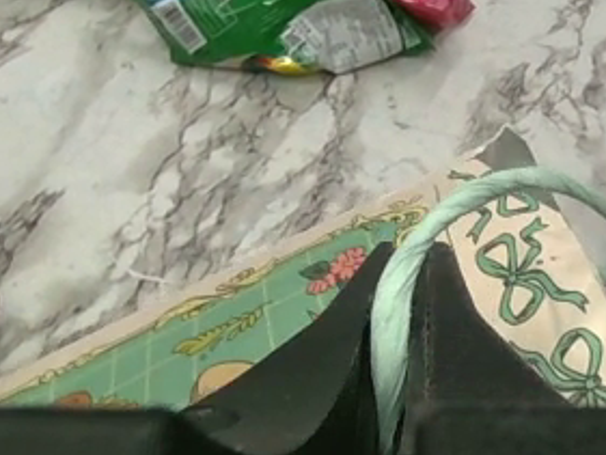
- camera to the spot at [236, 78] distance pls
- Close to 0.548 m.
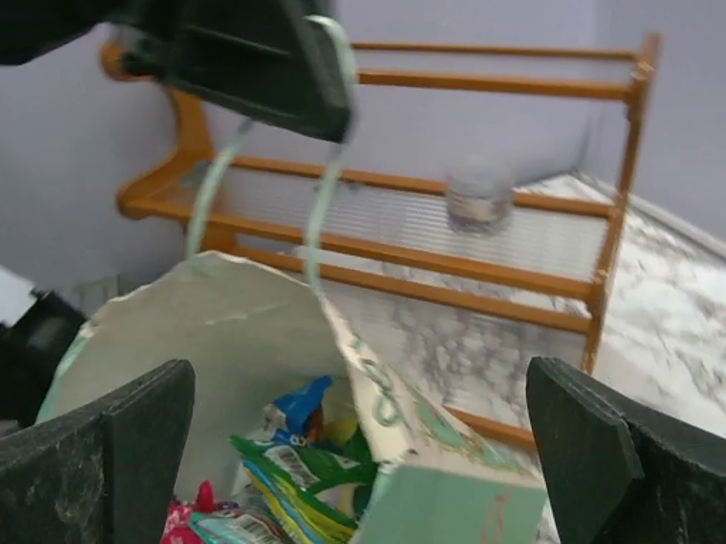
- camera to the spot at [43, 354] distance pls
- Close to 0.448 m.
